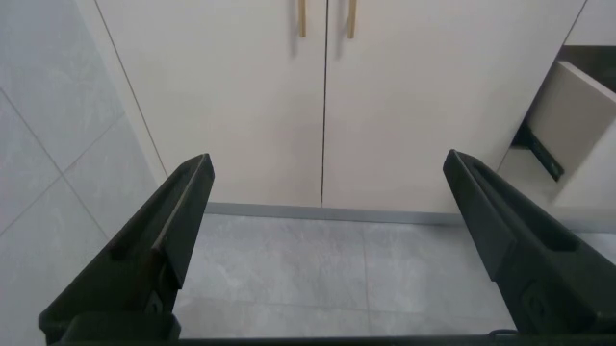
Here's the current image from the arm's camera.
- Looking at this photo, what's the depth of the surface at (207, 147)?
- The camera sees the surface at (207, 147) at a depth of 75.0 centimeters.
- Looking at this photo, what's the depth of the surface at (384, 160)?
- The camera sees the surface at (384, 160) at a depth of 74.6 centimeters.
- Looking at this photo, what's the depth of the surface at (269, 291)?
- The camera sees the surface at (269, 291) at a depth of 82.4 centimeters.
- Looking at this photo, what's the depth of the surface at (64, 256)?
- The camera sees the surface at (64, 256) at a depth of 55.3 centimeters.
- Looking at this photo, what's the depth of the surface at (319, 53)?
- The camera sees the surface at (319, 53) at a depth of 57.9 centimeters.
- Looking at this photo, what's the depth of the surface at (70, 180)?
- The camera sees the surface at (70, 180) at a depth of 55.7 centimeters.
